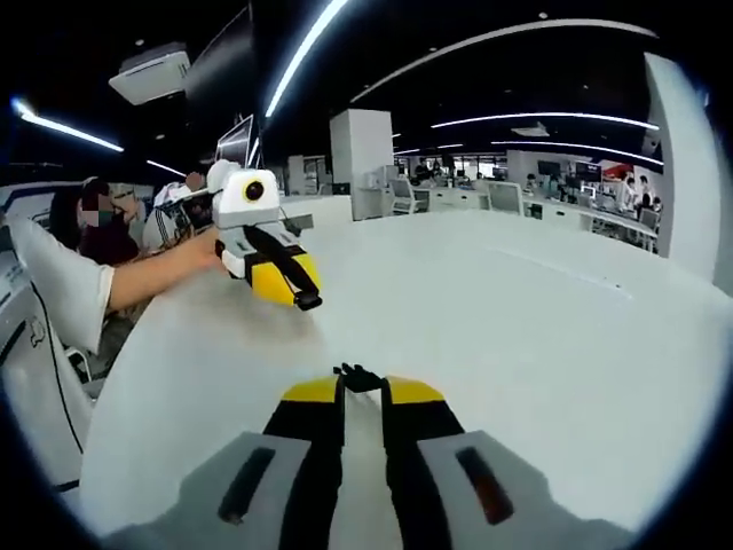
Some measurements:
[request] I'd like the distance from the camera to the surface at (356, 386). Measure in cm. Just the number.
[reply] 13.5
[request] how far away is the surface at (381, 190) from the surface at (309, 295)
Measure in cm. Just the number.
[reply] 423.3
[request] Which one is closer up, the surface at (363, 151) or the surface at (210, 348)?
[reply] surface at (210, 348)
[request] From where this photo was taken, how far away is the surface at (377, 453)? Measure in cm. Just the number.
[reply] 10.0
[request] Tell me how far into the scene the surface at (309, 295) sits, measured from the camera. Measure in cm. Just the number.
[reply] 20.6
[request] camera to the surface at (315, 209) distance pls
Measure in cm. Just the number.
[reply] 213.2
